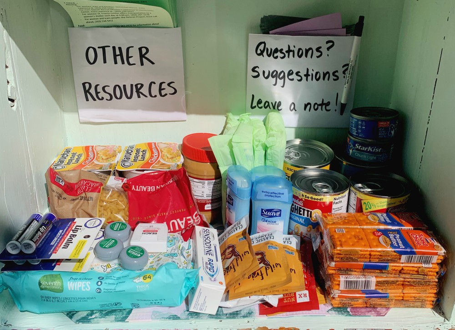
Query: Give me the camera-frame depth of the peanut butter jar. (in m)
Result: approximately 0.946 metres
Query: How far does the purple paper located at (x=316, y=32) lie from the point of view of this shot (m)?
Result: approximately 0.960 metres
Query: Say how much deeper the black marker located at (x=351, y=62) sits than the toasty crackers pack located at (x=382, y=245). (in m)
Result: approximately 0.172 metres
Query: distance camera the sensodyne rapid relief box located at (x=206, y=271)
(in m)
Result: approximately 0.807 metres
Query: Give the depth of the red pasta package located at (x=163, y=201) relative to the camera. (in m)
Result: approximately 0.929 metres
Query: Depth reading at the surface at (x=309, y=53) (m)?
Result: approximately 0.971 metres
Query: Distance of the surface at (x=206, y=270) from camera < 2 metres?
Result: yes
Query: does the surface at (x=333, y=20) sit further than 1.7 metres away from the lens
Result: no
